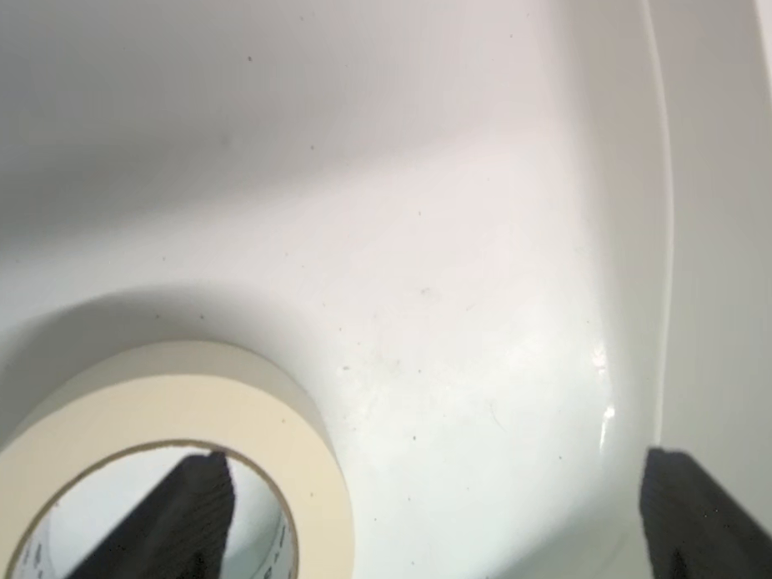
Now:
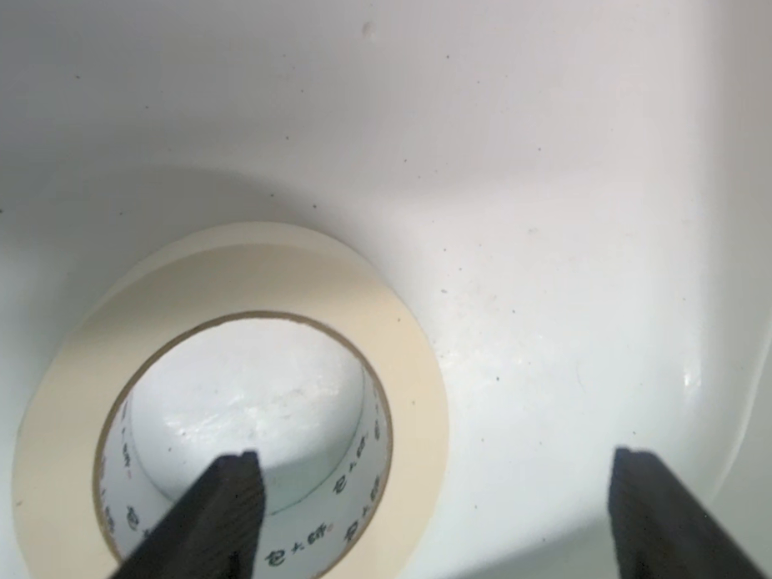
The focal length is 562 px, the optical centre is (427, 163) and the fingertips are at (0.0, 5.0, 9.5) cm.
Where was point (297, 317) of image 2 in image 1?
[184, 442]
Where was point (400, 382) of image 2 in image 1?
[296, 479]
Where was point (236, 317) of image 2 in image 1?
[131, 451]
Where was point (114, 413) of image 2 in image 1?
[17, 557]
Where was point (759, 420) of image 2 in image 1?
[671, 422]
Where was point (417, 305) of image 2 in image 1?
[319, 388]
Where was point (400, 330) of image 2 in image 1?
[289, 430]
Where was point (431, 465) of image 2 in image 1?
[342, 547]
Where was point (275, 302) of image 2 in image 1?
[160, 433]
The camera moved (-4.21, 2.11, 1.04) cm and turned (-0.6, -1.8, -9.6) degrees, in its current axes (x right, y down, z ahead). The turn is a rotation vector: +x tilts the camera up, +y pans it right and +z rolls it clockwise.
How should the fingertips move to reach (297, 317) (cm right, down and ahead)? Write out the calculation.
Same point in image 1: (184, 442)
Lens distortion: small
Corrected for the turn = (184, 442) rotated by (0.6, 1.8, 9.6) degrees = (164, 389)
Shift in x = 164 - 297 = -133 px
Pixels from centre = 164 - 427 = -263 px
Depth = (focal length × move right - pixels from centre × move ahead) / shift = (562 × (-4.21) - (-263) × 1.04) / (-133) = (-2366.02 - (-273.52)) / (-133) = -2092.5 / (-133) = 15.7 cm
Right of the camera ≈ -3.7 cm
Down from the camera ≈ 4.1 cm
Offset = (right, down, depth) - fingertips = (-3.7, 4.1, 15.7) - (0.0, 5.0, 9.5) = (-3.7, -0.9, 6.2) cm
Is that point where the fingertips would close? no
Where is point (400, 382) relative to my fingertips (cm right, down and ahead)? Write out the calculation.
Same point in image 1: (296, 479)
Lens distortion: small
Corrected for the turn = (296, 479) rotated by (0.6, 1.8, 9.6) degrees = (266, 444)
Shift in x = 266 - 400 = -134 px
Pixels from centre = 266 - 427 = -161 px
Depth = (focal length × move right - pixels from centre × move ahead) / shift = (562 × (-4.21) - (-161) × 1.04) / (-134) = (-2366.02 - (-167.44)) / (-134) = -2198.58 / (-134) = 16.4 cm
Right of the camera ≈ -0.8 cm
Down from the camera ≈ 6.0 cm
Offset = (right, down, depth) - fingertips = (-0.8, 6.0, 16.4) - (0.0, 5.0, 9.5) = (-0.8, 1.0, 6.9) cm
Is that point where the fingertips would close? no
